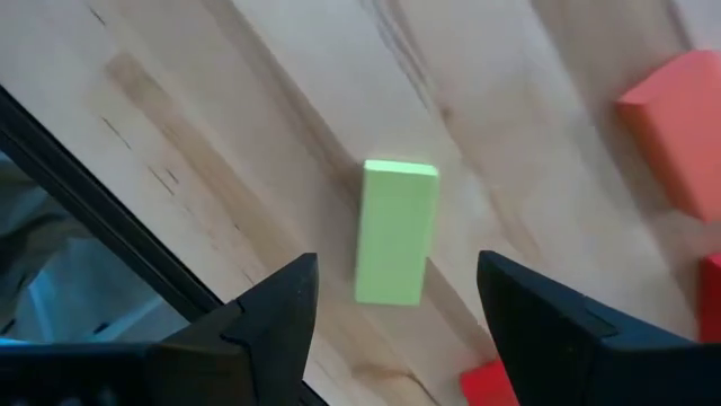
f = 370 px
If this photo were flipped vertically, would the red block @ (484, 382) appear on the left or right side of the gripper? right
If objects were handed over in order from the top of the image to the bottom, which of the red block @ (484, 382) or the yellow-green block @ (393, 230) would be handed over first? the yellow-green block
